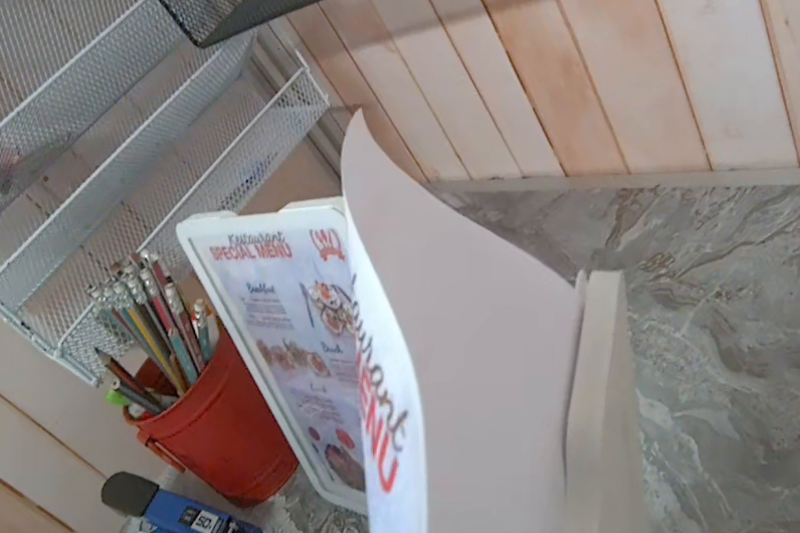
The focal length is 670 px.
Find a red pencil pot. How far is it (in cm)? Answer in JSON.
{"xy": [213, 434], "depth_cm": 50.3}
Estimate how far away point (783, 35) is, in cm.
44.0
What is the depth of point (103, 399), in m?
0.670
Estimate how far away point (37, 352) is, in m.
0.630
